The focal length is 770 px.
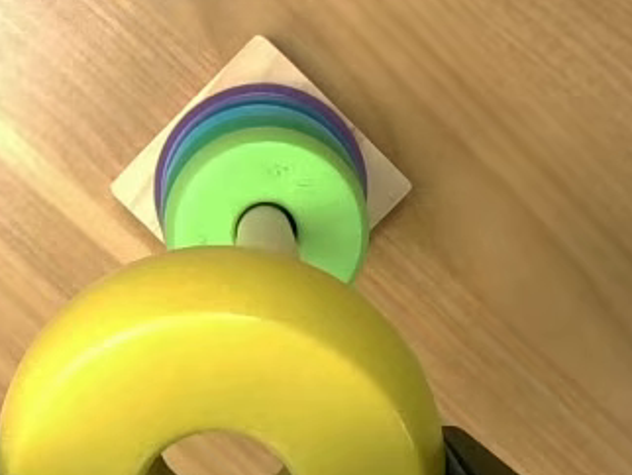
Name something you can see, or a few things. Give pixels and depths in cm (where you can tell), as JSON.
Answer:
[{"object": "yellow ring", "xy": [220, 311]}, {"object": "purple ring", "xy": [173, 140]}, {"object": "wooden peg", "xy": [267, 230], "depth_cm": 18.2}, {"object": "light green ring", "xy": [226, 181]}]

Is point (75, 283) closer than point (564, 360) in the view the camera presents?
Yes

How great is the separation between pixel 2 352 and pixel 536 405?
22.8 centimetres

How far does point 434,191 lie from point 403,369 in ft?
0.802

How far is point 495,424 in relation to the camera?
1.116ft

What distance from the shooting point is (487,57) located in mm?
311

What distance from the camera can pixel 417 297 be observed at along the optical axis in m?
0.327

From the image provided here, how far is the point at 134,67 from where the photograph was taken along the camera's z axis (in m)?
0.298

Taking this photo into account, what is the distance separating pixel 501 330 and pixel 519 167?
6.8 centimetres

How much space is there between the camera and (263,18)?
0.300m

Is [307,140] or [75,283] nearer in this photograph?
[307,140]

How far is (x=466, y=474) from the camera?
8.4 cm

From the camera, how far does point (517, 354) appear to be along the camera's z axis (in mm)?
335

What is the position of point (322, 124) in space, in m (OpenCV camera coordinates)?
(0.002, -0.037, 0.248)

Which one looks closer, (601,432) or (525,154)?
(525,154)

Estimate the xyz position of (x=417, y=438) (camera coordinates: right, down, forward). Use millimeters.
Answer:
(10, 20, 78)

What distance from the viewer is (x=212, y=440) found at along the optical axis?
1.081 feet

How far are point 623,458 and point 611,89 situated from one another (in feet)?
0.515
